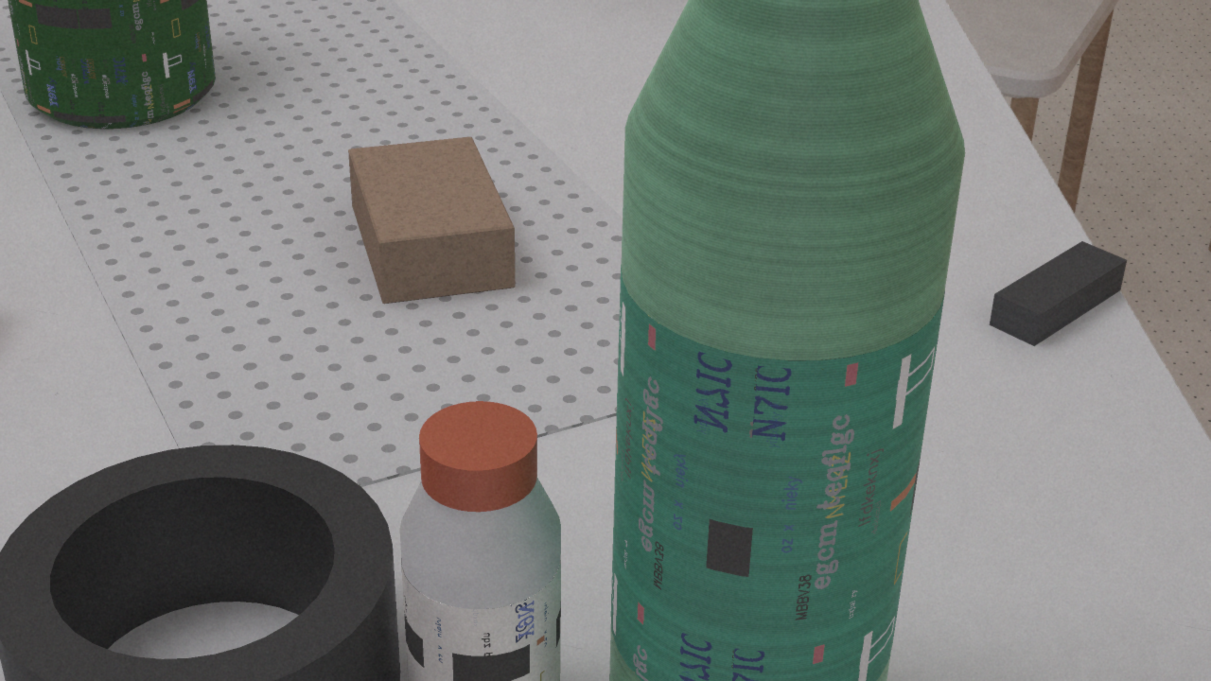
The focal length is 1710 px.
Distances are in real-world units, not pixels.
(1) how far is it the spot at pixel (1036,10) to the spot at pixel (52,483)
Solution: Estimated: 1553 mm.
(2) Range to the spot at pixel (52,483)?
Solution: About 573 mm from the camera.
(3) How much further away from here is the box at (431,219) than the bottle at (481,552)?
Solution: 237 mm behind.
